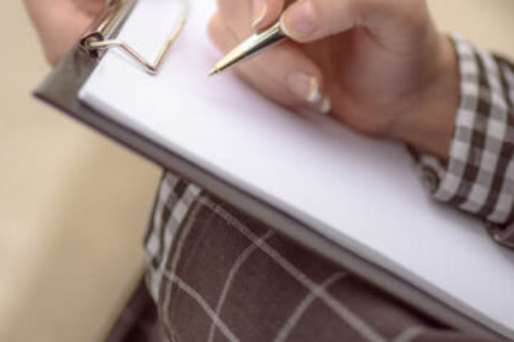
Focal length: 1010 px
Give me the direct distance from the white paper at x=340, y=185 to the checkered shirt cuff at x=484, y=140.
83 millimeters
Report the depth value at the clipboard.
388 millimeters
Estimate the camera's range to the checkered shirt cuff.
463 millimeters
